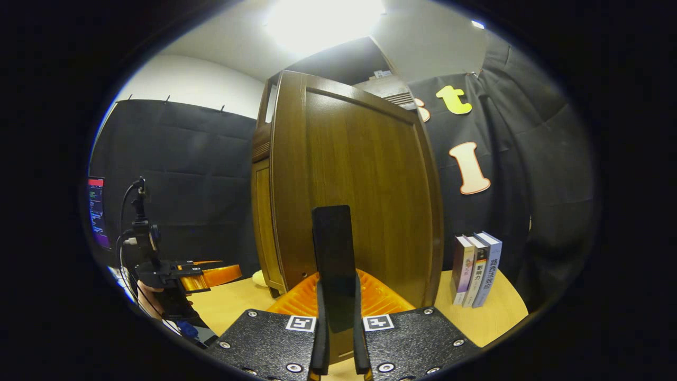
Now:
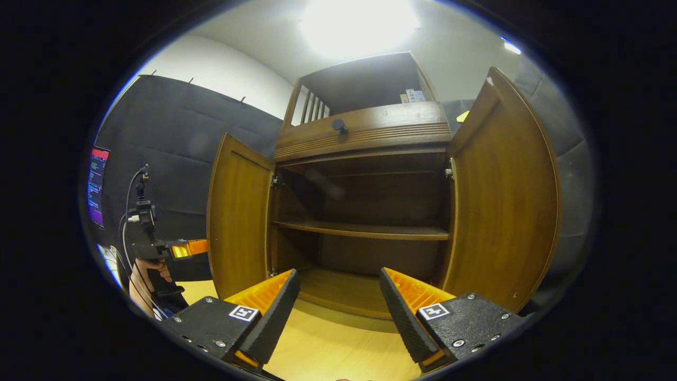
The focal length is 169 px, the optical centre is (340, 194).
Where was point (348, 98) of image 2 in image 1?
hidden
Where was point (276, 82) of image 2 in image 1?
[254, 86]
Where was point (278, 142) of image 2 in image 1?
[254, 141]
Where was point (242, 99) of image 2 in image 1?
[222, 108]
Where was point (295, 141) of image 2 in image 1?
[269, 137]
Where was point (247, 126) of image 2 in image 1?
[231, 133]
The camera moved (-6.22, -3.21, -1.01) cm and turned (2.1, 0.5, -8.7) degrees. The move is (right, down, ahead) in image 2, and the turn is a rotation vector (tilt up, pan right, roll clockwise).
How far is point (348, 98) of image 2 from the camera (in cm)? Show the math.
Match in image 1: hidden, so can't triangulate
Estimated depth ~ 82.3 cm
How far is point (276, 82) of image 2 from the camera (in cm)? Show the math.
Match in image 1: (254, 86)
Lens distortion: too large to triangulate
Estimated depth ~ 157.8 cm
